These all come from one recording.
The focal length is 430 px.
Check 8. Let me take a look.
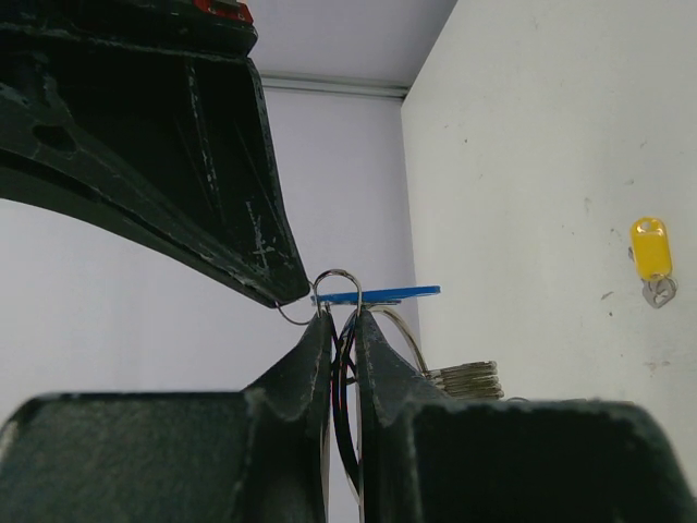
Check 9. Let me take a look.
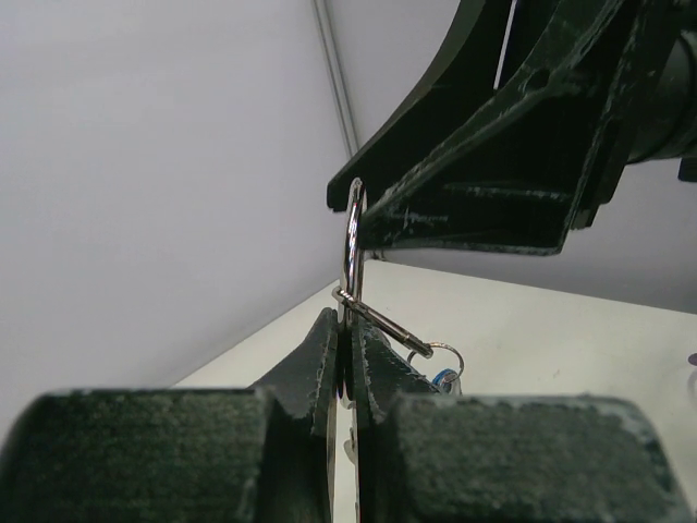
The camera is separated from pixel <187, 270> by 0.776 m.
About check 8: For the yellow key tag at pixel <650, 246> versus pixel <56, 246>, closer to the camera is the yellow key tag at pixel <650, 246>.
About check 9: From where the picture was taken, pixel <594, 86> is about 0.140 m away.
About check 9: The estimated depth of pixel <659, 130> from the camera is 0.171 m.
